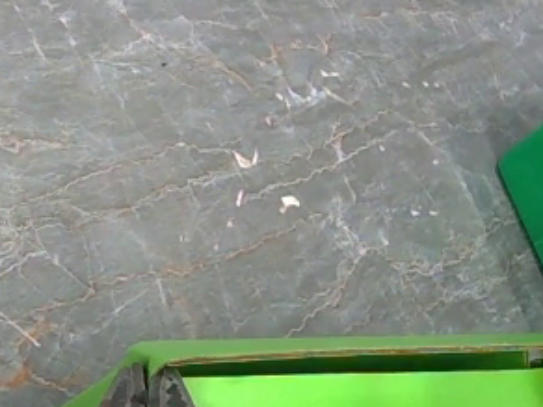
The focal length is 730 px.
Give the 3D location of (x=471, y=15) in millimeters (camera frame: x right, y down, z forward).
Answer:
(105, -99, 428)

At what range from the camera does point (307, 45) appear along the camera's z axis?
0.351m

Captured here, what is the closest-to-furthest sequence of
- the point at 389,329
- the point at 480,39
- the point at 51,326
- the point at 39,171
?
the point at 51,326, the point at 39,171, the point at 389,329, the point at 480,39

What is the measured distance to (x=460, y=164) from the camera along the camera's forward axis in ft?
1.202

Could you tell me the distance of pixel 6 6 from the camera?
277mm

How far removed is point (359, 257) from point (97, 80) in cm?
12.7

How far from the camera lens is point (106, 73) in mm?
286

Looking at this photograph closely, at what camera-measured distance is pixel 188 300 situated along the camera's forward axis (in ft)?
0.845

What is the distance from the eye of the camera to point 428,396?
0.177m

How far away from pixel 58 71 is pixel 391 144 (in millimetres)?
154

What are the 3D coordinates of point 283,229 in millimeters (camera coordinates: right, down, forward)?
(4, 11, 295)

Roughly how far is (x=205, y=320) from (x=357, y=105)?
0.140m

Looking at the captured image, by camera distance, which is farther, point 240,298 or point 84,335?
point 240,298

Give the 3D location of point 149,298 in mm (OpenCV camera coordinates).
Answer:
(-42, 33, 250)

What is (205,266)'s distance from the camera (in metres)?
0.268

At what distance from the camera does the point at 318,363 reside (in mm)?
169

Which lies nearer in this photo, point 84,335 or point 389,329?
point 84,335

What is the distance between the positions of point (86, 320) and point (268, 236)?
0.277ft

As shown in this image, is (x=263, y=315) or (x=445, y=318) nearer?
(x=263, y=315)

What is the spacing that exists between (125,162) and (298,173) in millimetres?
77

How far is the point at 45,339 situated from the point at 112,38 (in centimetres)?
13.1

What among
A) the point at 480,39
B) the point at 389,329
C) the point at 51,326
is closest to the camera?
the point at 51,326

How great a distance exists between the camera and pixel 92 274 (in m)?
0.243
